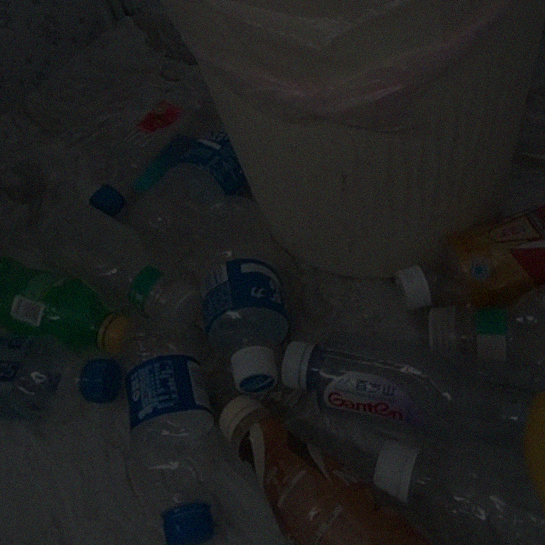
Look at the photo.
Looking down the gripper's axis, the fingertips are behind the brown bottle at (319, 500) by 5.5 inches.
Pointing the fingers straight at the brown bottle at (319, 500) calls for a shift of 1.7 inches to the right and 8.0 inches down.
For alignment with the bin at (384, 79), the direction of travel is right.
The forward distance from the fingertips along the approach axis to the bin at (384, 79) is 9.0 inches.
